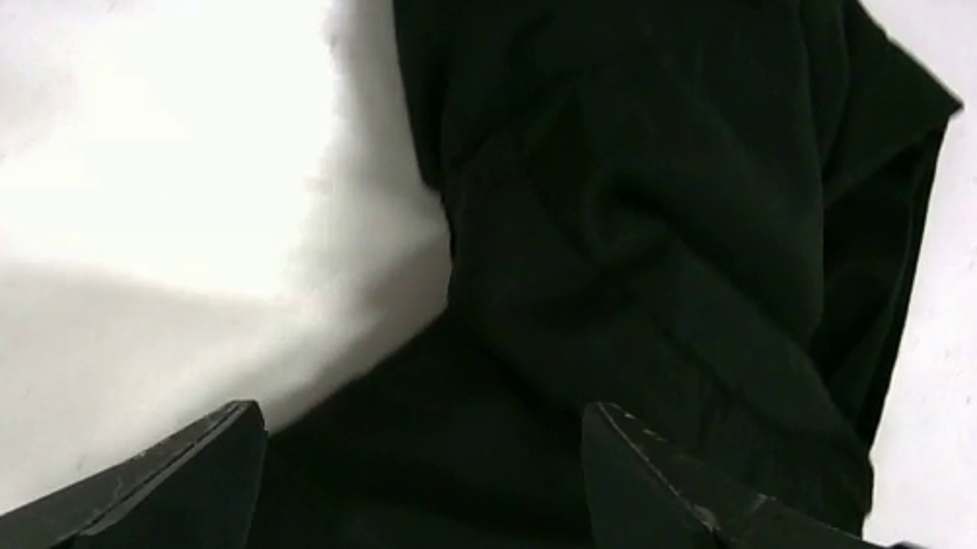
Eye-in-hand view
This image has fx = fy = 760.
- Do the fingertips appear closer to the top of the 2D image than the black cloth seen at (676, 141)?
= no
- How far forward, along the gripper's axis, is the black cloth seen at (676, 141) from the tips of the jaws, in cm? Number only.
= 9.3
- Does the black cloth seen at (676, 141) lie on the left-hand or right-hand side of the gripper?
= right
